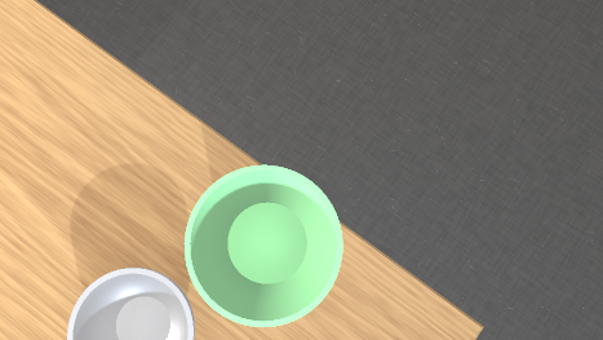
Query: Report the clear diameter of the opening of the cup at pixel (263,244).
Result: 3.6 inches
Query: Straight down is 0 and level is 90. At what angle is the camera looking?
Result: 7 degrees
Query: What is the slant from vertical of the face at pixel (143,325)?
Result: 90 degrees
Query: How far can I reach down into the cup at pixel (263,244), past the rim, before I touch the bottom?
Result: 4.7 inches
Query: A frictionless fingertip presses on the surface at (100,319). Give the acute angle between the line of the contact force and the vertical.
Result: 51 degrees
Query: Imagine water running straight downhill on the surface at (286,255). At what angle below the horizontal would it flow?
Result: 0 degrees
